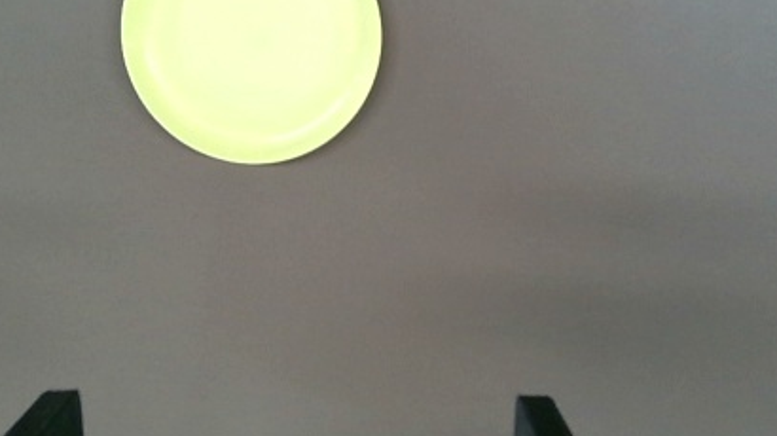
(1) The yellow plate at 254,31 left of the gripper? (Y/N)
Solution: Y.
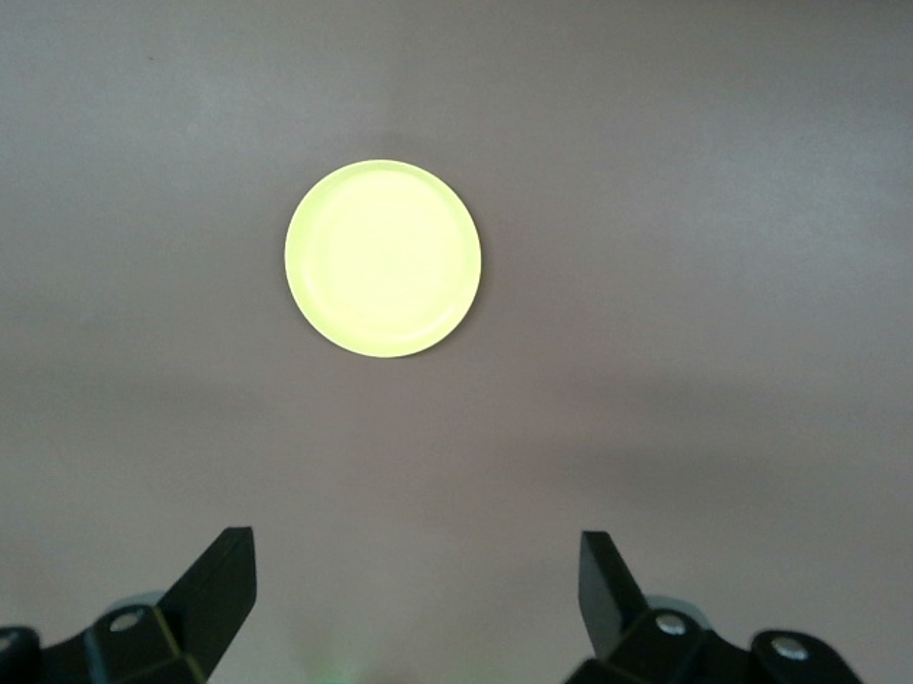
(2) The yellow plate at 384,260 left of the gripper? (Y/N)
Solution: Y.
